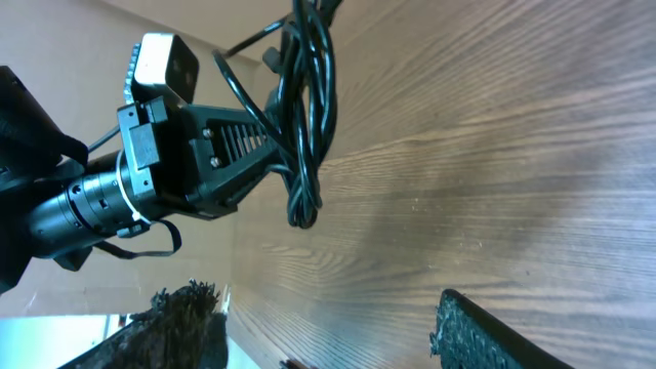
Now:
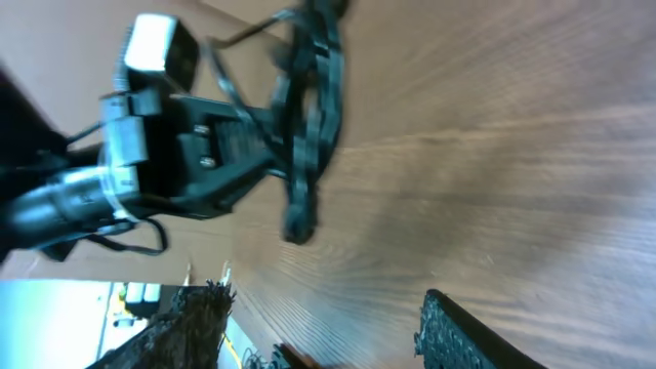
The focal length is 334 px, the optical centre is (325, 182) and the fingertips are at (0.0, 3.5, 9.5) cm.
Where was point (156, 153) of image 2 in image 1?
[166, 157]
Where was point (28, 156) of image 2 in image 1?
[47, 168]
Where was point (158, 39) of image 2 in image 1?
[161, 55]
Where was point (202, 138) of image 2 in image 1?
[209, 141]
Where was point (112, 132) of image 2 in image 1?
[128, 139]
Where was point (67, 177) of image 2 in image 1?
[86, 184]
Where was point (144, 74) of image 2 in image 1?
[150, 87]
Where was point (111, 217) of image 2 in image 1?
[128, 220]
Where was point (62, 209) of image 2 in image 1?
[82, 214]
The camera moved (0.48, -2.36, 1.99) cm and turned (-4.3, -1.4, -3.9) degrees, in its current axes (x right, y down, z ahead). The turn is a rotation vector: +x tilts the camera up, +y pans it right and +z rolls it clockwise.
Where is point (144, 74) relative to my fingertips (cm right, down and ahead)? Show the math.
Match in image 1: (150, 87)
Lens distortion: small
Corrected for the turn = (150, 87) rotated by (4.3, 1.4, 3.9) degrees = (164, 49)
Parallax in y = 49 - 74 = -25 px
Pixels from centre = 49 - 182 = -133 px
Depth = (focal length * move down - pixels from centre * move ahead) / parallax = (334 * (-2.36) - (-133) * 1.99) / (-25) = (-788.24 - (-264.67)) / (-25) = -523.57 / (-25) = 20.9 cm
Right of the camera: about -11.5 cm
Down from the camera: about -6.9 cm
Offset = (right, down, depth) - fingertips = (-11.5, -6.9, 20.9) - (0.0, 3.5, 9.5) = (-11.5, -10.4, 11.4) cm
Between the fingers? no
